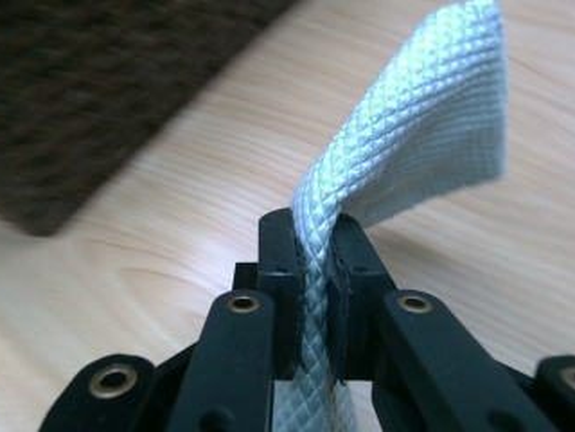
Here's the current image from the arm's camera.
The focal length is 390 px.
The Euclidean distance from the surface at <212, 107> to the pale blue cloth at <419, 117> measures 0.16m.
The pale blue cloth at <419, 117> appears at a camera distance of 0.09m.
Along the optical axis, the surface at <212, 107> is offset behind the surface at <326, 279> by 0.14m.
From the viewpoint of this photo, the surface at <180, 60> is 0.21m away.
